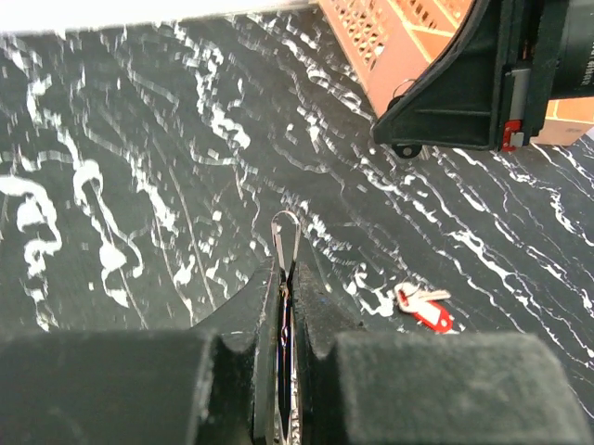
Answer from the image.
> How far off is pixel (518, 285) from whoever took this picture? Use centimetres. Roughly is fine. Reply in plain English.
The z-distance from the camera to pixel (518, 285) is 33 centimetres.
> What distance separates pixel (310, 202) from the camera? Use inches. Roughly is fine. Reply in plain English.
Measured from the camera, pixel (310, 202) is 12 inches away.
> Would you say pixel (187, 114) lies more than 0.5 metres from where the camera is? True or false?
False.
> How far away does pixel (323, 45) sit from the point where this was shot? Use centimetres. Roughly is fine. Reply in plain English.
From where the picture was taken, pixel (323, 45) is about 48 centimetres away.
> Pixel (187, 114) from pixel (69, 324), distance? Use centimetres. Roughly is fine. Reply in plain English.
Taking depth into account, pixel (187, 114) and pixel (69, 324) are 21 centimetres apart.
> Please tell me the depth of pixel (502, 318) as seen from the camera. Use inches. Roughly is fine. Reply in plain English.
The camera sees pixel (502, 318) at a depth of 12 inches.
